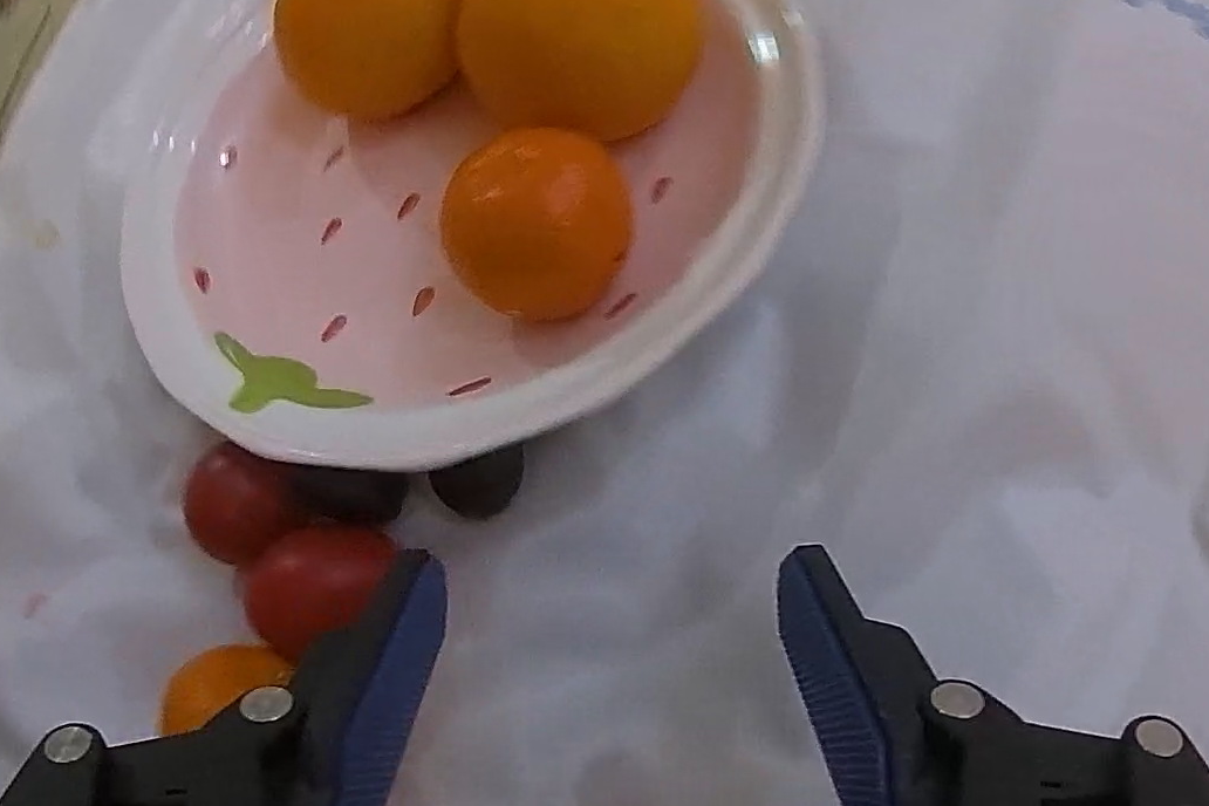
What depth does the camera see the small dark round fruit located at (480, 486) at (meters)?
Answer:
0.154
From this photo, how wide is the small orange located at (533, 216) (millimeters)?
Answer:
42
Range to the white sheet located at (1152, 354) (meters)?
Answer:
0.135
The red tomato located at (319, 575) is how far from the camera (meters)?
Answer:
0.142
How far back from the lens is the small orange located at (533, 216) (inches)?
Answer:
5.7
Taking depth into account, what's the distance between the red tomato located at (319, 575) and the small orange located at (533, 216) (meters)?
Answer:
0.089
